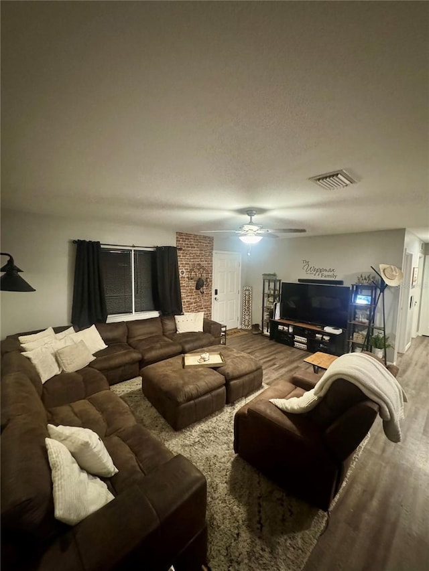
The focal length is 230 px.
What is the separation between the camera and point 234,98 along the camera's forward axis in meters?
0.98

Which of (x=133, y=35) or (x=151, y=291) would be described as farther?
(x=151, y=291)

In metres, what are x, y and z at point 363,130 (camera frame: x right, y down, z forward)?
(0.75, -0.79, 1.17)

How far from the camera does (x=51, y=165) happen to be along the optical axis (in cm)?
168

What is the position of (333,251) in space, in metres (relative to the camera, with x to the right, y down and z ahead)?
(2.46, -0.71, 4.80)

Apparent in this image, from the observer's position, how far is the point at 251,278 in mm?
6504

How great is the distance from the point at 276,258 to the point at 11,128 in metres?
5.29

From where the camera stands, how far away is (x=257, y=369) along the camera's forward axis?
10.5 ft

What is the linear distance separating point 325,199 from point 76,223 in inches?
148

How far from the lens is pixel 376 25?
0.66m

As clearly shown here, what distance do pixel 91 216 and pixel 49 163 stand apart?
6.66ft

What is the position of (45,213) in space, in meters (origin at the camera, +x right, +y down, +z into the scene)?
(-2.53, -1.07, 3.48)

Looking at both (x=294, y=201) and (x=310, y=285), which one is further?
(x=310, y=285)

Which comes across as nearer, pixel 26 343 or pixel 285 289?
pixel 26 343

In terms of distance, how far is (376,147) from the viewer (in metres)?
1.33

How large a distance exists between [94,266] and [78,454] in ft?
10.5

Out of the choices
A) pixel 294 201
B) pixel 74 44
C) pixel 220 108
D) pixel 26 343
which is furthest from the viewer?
pixel 26 343

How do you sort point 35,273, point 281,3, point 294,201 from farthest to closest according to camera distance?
point 35,273 > point 294,201 > point 281,3

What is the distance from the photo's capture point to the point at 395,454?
7.48 ft

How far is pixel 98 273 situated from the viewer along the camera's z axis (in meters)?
4.00

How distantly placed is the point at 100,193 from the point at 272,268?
445 cm

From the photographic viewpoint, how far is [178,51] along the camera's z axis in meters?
0.77

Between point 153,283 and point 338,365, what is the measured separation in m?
3.88
